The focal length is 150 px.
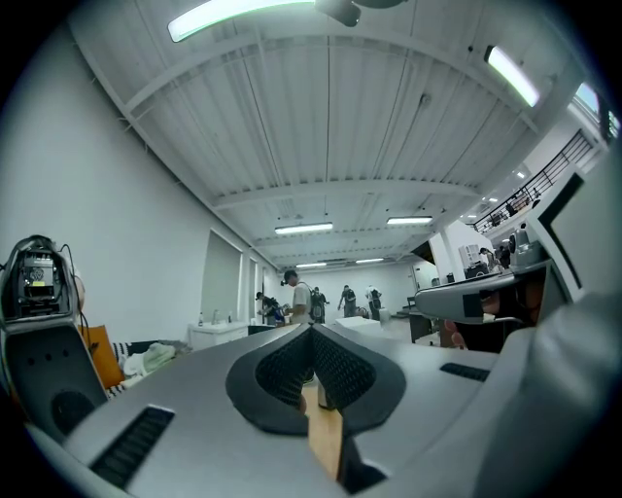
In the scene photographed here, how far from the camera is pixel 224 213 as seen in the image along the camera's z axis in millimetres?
2575

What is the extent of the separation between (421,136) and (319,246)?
373.6cm

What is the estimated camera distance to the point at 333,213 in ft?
9.912

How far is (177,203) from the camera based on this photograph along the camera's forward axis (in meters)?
1.650

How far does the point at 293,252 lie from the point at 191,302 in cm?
346.7

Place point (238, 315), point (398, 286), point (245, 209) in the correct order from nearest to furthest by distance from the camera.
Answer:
1. point (245, 209)
2. point (238, 315)
3. point (398, 286)

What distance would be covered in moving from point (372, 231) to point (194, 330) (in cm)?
432.4

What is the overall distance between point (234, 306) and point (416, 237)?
575.1cm

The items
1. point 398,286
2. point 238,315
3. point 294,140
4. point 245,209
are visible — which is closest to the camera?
point 294,140

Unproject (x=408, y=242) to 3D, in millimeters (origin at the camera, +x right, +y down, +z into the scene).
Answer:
(3674, -310, 4682)

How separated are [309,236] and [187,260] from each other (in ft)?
9.293

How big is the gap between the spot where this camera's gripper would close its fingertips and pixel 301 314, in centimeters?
185.8

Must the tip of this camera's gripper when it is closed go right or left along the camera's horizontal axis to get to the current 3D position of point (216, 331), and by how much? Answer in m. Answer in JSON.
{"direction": "left", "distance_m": 1.179}

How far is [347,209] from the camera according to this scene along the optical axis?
9.548 ft

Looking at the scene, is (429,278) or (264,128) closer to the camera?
(264,128)

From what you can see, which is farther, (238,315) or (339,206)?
(238,315)

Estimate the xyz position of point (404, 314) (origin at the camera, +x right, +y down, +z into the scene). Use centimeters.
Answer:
(382.5, 247.4, 486.0)

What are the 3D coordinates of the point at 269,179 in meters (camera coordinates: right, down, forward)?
(-0.558, -1.087, 2.062)

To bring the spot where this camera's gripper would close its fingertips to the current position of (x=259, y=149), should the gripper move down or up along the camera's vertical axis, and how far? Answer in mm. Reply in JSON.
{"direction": "up", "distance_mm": 1313}

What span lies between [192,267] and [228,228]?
56.01 inches

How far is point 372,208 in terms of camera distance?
289.0cm

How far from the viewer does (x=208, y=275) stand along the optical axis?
2.303 m

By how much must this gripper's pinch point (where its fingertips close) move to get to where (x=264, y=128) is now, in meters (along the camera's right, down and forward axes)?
(-0.469, -1.409, 1.209)

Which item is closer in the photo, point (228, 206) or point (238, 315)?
point (228, 206)

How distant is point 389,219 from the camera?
108.49 inches

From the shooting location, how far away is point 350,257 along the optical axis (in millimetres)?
5176

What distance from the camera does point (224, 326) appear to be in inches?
77.56
